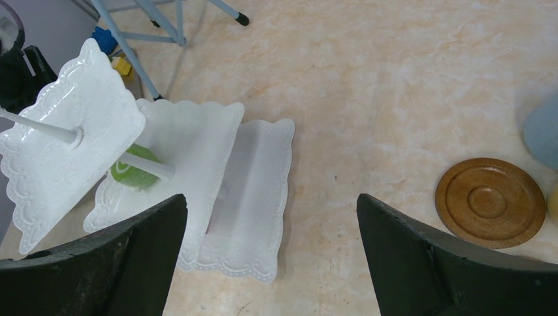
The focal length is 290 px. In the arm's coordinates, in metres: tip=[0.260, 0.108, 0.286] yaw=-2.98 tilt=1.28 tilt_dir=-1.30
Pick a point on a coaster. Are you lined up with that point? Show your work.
Coaster: pixel (491, 205)
Going straight down, the gripper lands at: (344, 247)
Offset right in the picture ~ 0.181 m
Offset up in the picture ~ 0.041 m
Picture right, in the arm's axes = (cos(yaw), sin(yaw)) = (cos(-2.98), sin(-2.98)) = (-0.987, -0.161)
Picture up, in the arm's axes = (-sin(yaw), cos(yaw)) = (0.161, -0.987)
Move = offset right * picture right + offset up * picture up = 0.181 * (-0.987, -0.161) + 0.041 * (0.161, -0.987) = (-0.172, -0.070) m
New position = tip + move = (0.260, 0.108) + (-0.172, -0.070) = (0.088, 0.038) m
Distance to move = sqrt((-0.172)**2 + (-0.070)**2) = 0.186 m
Lined up (within 0.02 m)? 0.186 >= 0.02, so no
